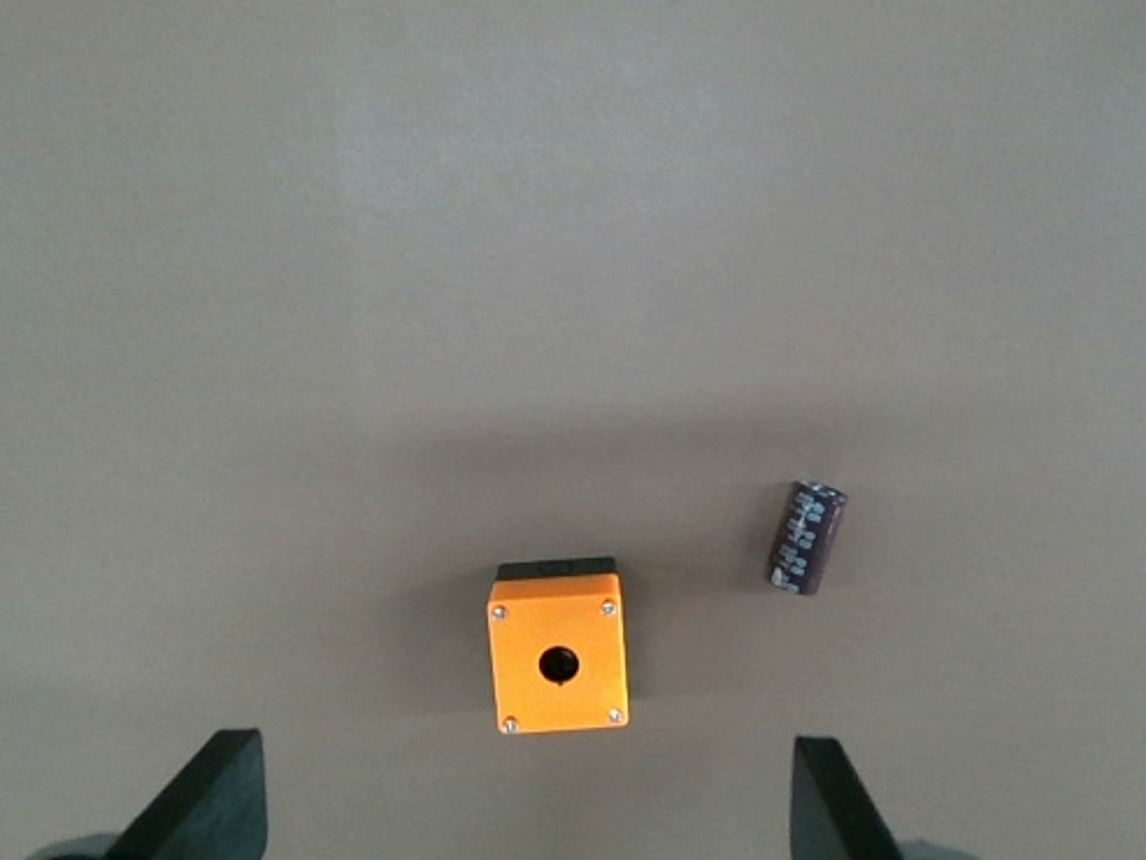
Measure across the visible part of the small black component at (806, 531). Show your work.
Physical span ≈ 6.5 cm
Endpoints: (787, 591), (822, 485)
Apparent span = sqrt((822 - 787)^2 + (591 - 485)^2) = 112 px
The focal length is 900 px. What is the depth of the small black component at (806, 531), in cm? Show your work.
Distance from the camera = focal length * physical span / apparent span = 900 * 6.5 / 112 = 52.2 cm
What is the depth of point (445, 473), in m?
0.528
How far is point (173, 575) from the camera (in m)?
0.538
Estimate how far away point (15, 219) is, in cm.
49.6
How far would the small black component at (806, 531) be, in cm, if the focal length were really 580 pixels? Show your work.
Distance from the camera = focal length * physical span / apparent span = 580 * 6.5 / 112 = 33.7 cm
